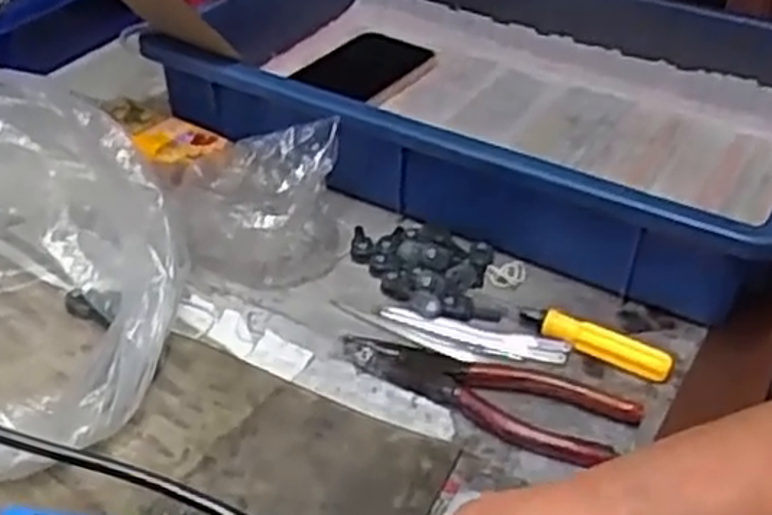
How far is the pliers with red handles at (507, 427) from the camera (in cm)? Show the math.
Edge pixels: (344, 336), (636, 424)
True size ≈ 15.8 cm
Apparent size = √((636 - 344)² + (424 - 336)²) = 305 px
Focal length ≈ 950 px
Distance = focal length · true size / apparent size = 950 · 15.8 / 305 = 49.2 cm
